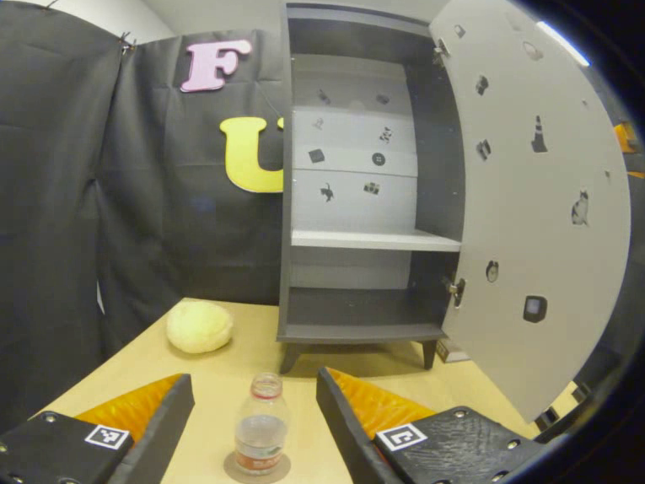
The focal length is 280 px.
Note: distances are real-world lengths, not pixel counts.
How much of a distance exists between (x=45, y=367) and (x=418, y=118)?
1551mm

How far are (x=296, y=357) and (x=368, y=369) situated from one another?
192mm

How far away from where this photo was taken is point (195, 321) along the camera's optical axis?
0.573 metres

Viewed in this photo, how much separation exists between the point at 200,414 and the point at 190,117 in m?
1.062

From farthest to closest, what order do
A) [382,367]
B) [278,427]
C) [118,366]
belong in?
[382,367]
[118,366]
[278,427]

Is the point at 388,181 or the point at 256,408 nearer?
the point at 256,408

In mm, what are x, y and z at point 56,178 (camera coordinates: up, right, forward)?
(262, -872, 550)

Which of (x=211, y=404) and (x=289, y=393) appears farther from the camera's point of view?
(x=289, y=393)

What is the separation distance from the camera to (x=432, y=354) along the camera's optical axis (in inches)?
23.19

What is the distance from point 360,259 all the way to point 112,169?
992 mm

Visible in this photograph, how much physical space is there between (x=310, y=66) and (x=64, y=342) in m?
1.392

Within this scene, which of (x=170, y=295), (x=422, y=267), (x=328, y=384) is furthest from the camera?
(x=170, y=295)

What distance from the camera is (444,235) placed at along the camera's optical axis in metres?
0.628

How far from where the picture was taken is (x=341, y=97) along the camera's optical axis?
2.399ft

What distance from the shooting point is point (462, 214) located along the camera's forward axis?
0.531 meters

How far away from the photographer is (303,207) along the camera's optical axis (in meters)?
0.782

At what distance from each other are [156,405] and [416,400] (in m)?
0.573

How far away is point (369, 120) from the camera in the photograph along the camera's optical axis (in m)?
0.752

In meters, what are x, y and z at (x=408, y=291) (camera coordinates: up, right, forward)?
(-0.171, 0.277, 0.809)

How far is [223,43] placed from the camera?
0.803m

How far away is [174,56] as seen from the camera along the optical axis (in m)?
0.757

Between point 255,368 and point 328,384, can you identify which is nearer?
point 328,384

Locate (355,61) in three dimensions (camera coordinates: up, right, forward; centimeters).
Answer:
(67.0, 15.7, 70.9)
